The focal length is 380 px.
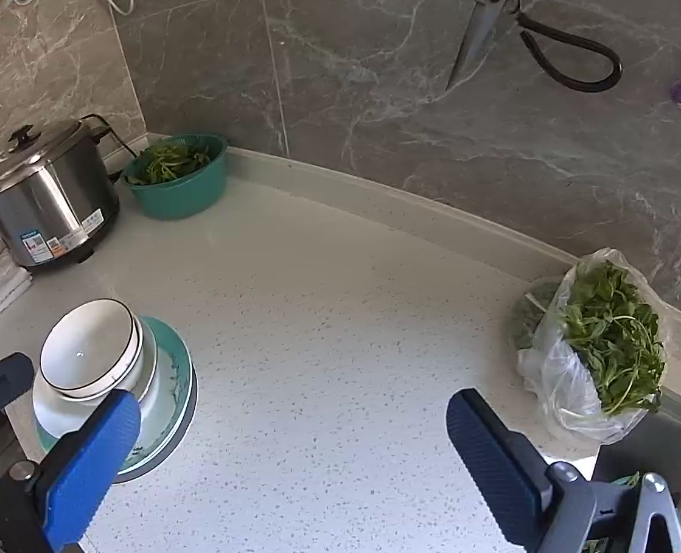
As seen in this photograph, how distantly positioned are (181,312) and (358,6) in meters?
0.452

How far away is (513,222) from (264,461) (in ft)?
1.340

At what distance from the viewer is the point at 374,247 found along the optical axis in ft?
1.734

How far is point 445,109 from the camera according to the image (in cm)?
40.7

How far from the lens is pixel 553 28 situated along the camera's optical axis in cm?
25.8

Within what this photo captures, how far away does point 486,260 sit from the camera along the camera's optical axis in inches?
19.47

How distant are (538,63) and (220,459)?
497 millimetres

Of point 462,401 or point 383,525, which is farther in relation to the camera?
point 383,525

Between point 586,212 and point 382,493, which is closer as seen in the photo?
point 382,493

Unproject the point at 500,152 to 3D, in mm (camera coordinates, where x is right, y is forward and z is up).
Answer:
(195, 401, 147)

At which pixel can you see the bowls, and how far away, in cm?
[89,350], 29.6 cm

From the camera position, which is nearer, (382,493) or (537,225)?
(382,493)

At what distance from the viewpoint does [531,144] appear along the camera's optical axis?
1.216ft

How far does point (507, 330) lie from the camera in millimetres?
419

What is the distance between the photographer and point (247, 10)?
0.440 meters

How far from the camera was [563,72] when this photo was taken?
0.933 ft

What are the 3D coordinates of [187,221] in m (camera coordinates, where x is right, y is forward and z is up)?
(-0.259, 0.594, 0.095)

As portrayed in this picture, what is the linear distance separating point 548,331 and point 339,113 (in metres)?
0.387
